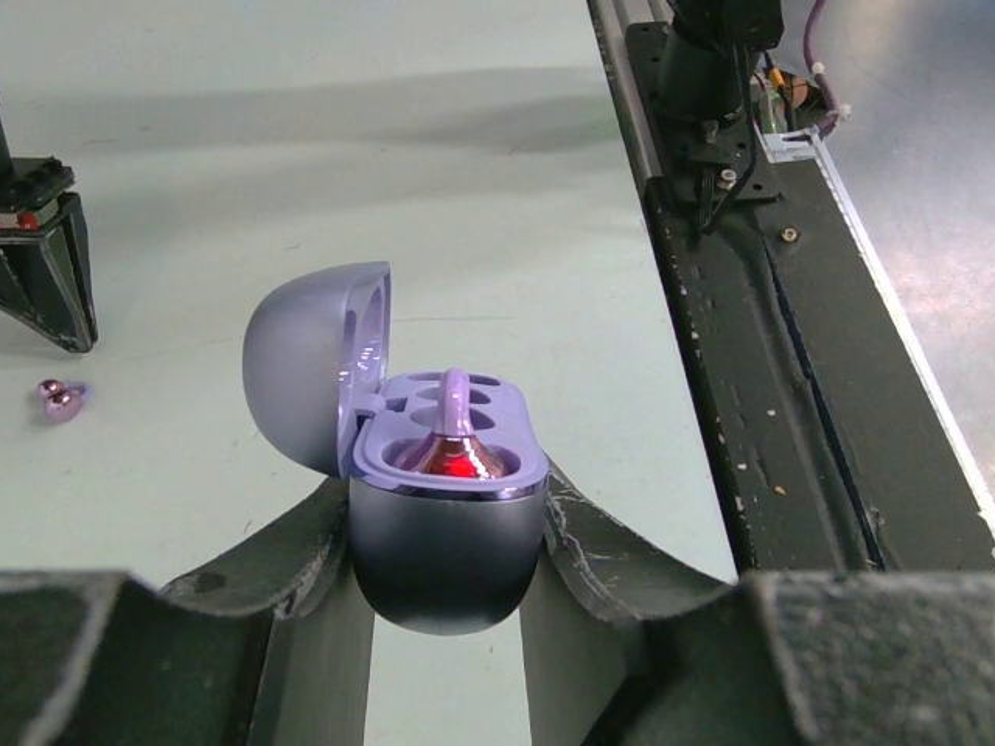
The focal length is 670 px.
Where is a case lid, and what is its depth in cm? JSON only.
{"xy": [321, 322], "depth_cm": 9.1}
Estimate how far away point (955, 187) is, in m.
0.45
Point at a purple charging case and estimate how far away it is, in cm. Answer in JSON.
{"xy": [443, 529], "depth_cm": 8.1}
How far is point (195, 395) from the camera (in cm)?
38.4
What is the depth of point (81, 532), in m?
0.34
